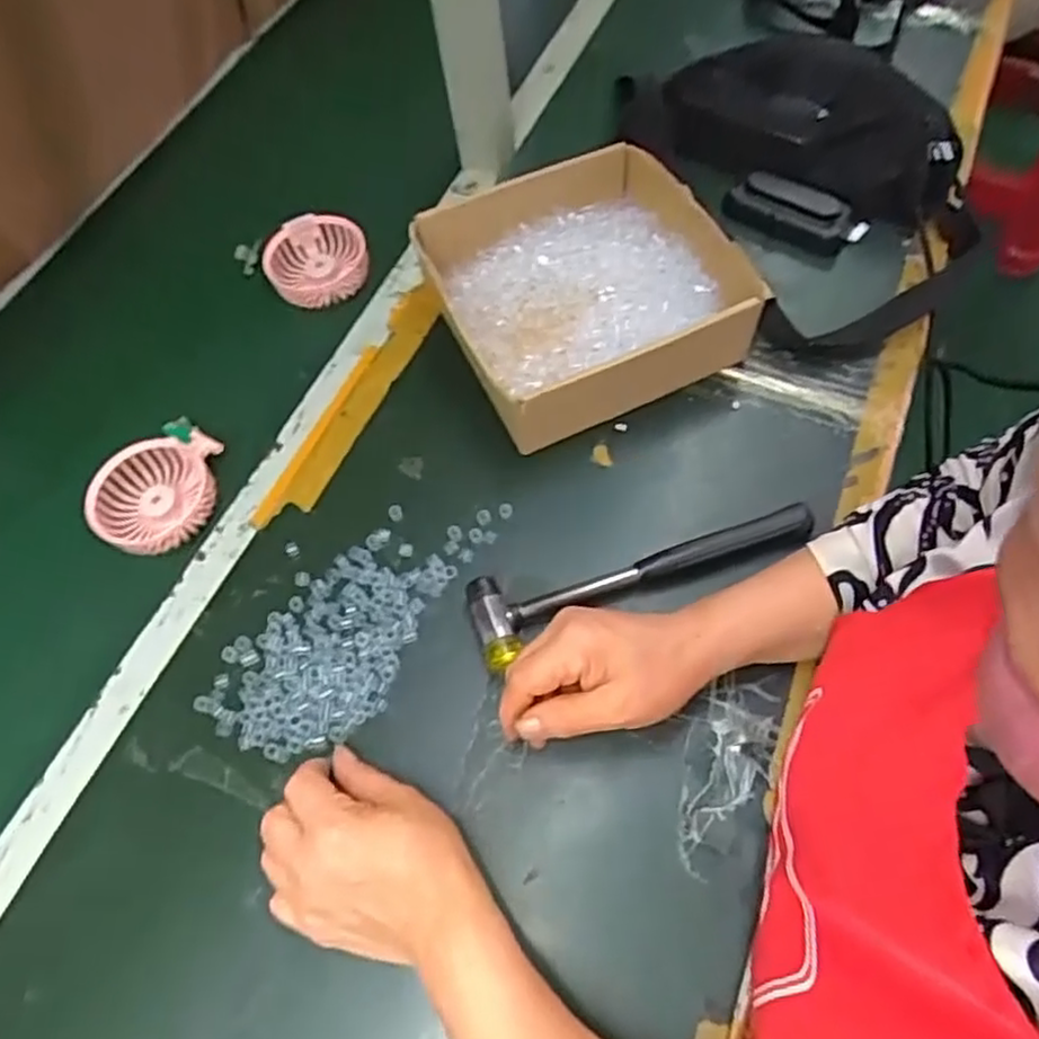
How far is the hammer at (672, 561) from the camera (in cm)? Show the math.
Edge pixels: (480, 652), (807, 505)
Actual span parallel to the image plane ≈ 24.4 cm
Apparent span = sqrt((807 - 480)^2 + (652 - 505)^2) = 359 px
Focal length ≈ 770 px
Depth = focal length * actual span / apparent span = 770 * 24.4 / 359 = 52.3 cm
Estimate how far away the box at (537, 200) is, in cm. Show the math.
Edge pixels: (473, 371), (745, 252)
Actual span parallel to the image plane ≈ 23.9 cm
Apparent span = sqrt((745 - 473)^2 + (371 - 252)^2) = 297 px
Depth = focal length * actual span / apparent span = 770 * 23.9 / 297 = 62.0 cm
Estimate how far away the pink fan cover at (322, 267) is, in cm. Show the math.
Edge pixels: (261, 261), (369, 261)
Actual span parallel to the image plane ≈ 10.0 cm
Apparent span = 369 - 261 = 108 px
Depth = focal length * actual span / apparent span = 770 * 10.0 / 108 = 71.3 cm
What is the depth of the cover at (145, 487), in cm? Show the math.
Edge pixels: (85, 491), (216, 490)
Actual span parallel to the image plane ≈ 10.2 cm
Apparent span = sqrt((216 - 85)^2 + (491 - 490)^2) = 131 px
Depth = focal length * actual span / apparent span = 770 * 10.2 / 131 = 60.0 cm
